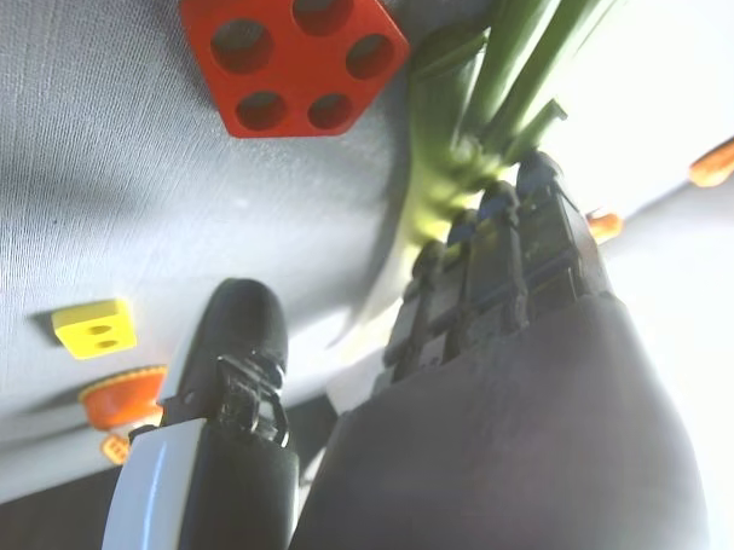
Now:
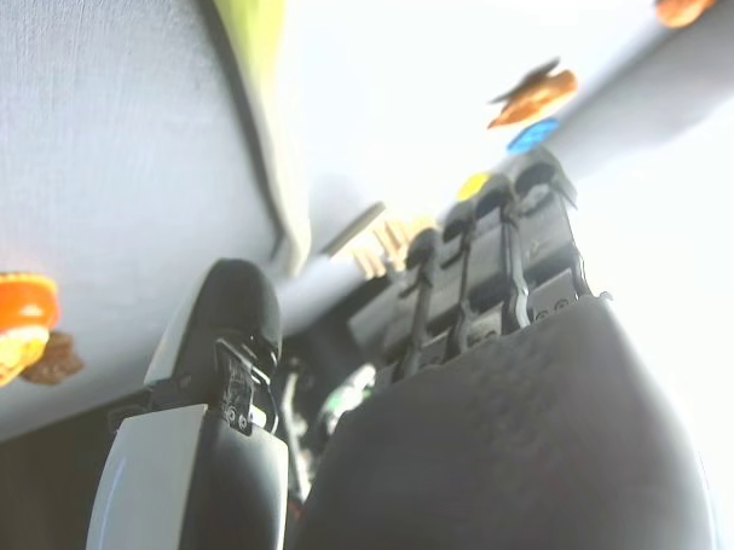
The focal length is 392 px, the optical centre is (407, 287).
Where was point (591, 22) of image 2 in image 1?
[636, 184]
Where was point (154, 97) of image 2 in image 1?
[326, 257]
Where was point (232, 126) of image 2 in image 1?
[364, 267]
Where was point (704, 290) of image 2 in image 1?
[722, 398]
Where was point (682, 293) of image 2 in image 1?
[702, 398]
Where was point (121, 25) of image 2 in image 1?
[334, 225]
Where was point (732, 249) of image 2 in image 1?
out of view
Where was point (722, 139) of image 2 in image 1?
out of view
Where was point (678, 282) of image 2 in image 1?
[698, 388]
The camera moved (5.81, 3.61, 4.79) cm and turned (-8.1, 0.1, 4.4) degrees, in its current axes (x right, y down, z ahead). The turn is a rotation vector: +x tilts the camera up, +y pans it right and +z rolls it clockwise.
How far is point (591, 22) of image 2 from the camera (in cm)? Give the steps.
In image 1: (636, 184)
Lens distortion: small
Without the rotation = (636, 184) rotated by (8.1, -0.1, -4.4) degrees = (636, 104)
Shift in y = 104 − 22 = 82 px
Pixels from centre = 104 − 287 = -183 px
Depth = (focal length × move down − pixels from centre × move ahead) / shift = (392 × 3.61 − (-183) × 4.79) / 82 = (1415.12 − (-876.57)) / 82 = 2291.69 / 82 = 27.9 cm
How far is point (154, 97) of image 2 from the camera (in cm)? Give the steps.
In image 1: (326, 257)
Lens distortion: small
Without the rotation = (326, 257) rotated by (8.1, -0.1, -4.4) degrees = (319, 207)
Shift in x = 319 − 154 = 165 px
Pixels from centre = 319 − 407 = -88 px
Depth = (focal length × move right − pixels from centre × move ahead) / shift = (392 × 5.81 − (-88) × 4.79) / 165 = (2277.52 − (-421.52)) / 165 = 2699.04 / 165 = 16.4 cm
